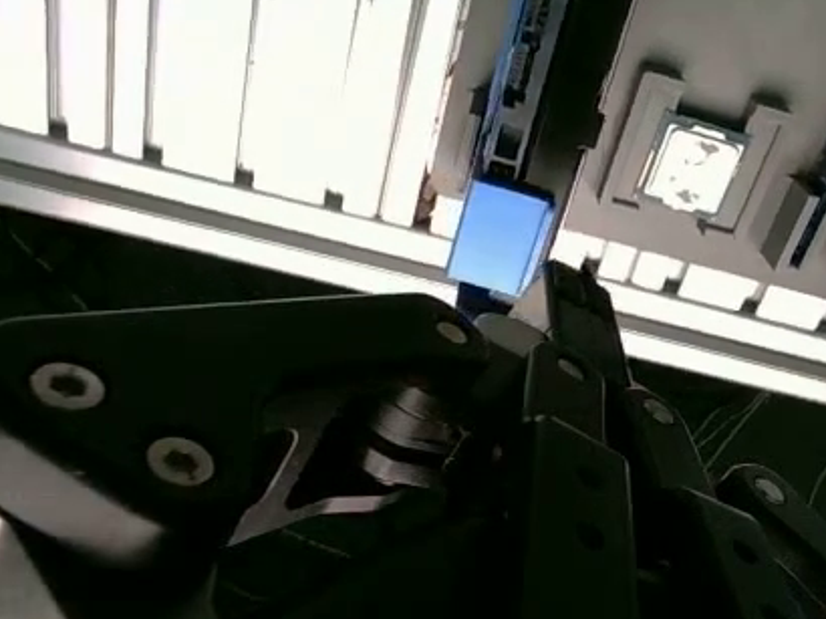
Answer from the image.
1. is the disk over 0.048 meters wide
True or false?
false
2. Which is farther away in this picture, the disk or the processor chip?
Between the disk and the processor chip, the one lying at greater depth is the processor chip.
